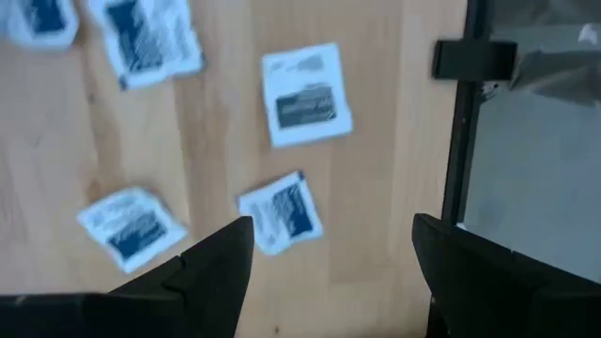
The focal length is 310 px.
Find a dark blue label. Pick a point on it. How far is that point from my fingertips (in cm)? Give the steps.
Where the fingertips would meet: at (331, 225), depth ≈ 11.0 cm
Dark blue label: at (145, 230), depth ≈ 18.7 cm
Forward = object depth - fingertip depth = 18.7 - 11.0 = 7.7 cm
Right of the fingertips ≈ -10.8 cm
Down from the fingertips ≈ 1.7 cm
Total distance = √(forward² + right² + down²) = √(7.7² + (-10.8)² + 1.7²) = 13.4 cm
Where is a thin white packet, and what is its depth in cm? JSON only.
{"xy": [278, 205], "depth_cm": 20.2}
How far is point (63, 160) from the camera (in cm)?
17.0
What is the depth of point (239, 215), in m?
0.199
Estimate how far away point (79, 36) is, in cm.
15.6
